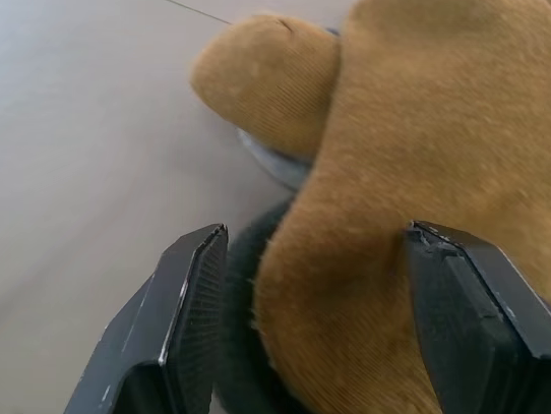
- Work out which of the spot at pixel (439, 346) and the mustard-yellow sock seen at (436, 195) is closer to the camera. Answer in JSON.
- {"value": "spot at pixel (439, 346)"}
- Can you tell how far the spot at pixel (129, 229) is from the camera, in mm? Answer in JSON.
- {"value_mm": 136}
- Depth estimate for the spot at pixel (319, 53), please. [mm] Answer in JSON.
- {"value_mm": 132}
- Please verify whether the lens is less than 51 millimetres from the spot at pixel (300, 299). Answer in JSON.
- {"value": false}
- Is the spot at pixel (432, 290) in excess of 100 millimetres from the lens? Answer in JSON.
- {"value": false}
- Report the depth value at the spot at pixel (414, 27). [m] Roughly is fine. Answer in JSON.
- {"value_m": 0.13}
